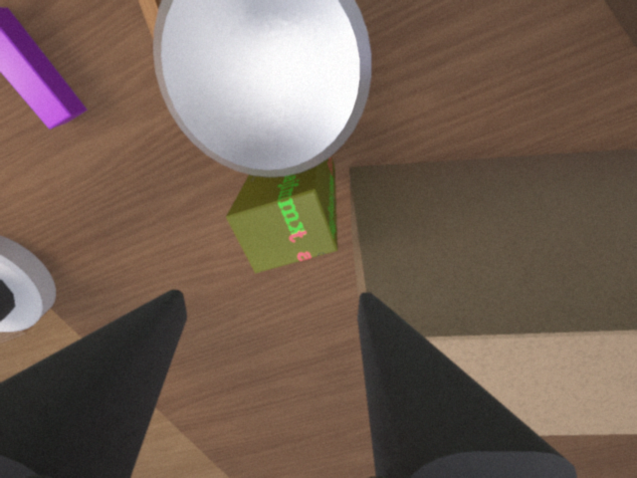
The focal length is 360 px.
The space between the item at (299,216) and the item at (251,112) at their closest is 11mm.
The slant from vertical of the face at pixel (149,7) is 90°.
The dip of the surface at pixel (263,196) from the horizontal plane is 90°.
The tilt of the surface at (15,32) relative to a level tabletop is 90°.
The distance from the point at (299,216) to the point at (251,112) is 46mm.
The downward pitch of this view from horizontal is 60°.
